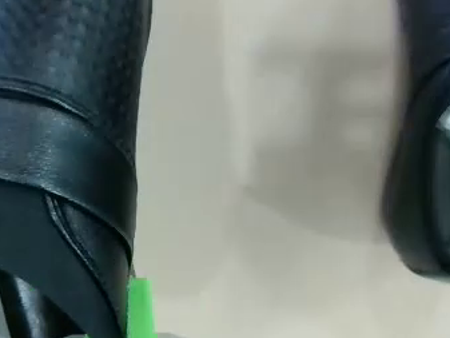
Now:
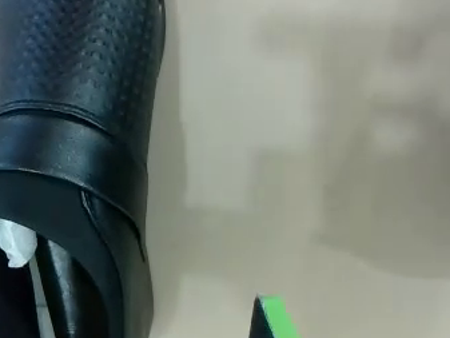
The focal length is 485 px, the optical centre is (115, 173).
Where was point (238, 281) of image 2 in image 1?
[178, 218]
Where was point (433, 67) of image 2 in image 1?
[349, 75]
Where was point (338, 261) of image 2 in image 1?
[258, 213]
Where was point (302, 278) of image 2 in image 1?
[228, 223]
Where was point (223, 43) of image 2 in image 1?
[191, 35]
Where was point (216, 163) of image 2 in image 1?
[173, 124]
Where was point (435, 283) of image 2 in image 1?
[336, 244]
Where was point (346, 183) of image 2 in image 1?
[270, 153]
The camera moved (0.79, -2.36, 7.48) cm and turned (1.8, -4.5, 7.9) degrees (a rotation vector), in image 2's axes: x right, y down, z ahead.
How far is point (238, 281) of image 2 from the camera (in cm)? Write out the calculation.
Match in image 1: (178, 218)
Lens distortion: too large to triangulate
Depth by eye ≈ 24.5 cm
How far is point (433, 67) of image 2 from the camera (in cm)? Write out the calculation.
Match in image 1: (349, 75)
Lens distortion: too large to triangulate
Depth by eye ≈ 19.4 cm
